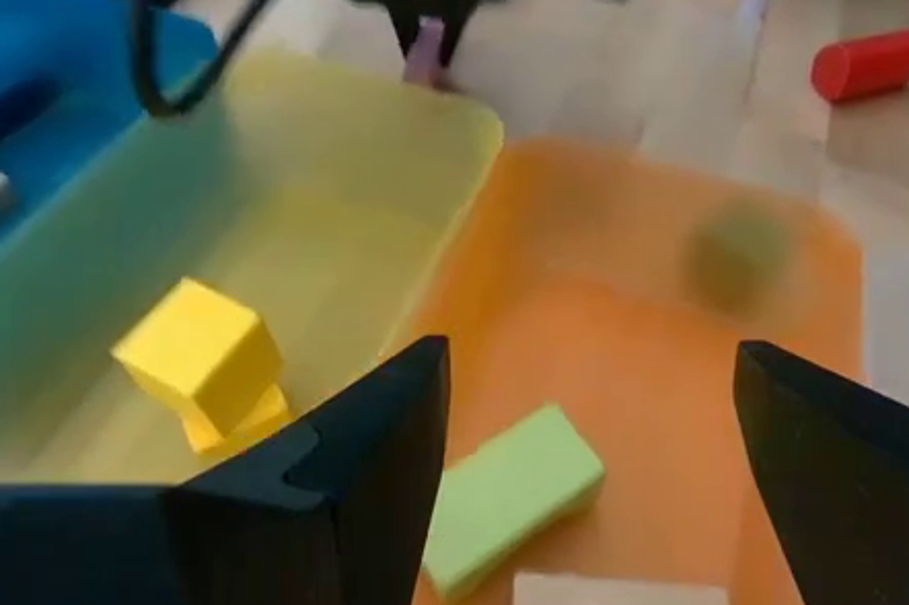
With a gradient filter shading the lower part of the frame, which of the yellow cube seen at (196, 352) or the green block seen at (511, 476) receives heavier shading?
the green block
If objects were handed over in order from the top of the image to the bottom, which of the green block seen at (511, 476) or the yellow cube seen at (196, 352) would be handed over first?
the yellow cube
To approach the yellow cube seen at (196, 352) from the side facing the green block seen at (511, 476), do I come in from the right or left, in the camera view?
right
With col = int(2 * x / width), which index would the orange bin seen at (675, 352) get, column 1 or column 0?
column 1
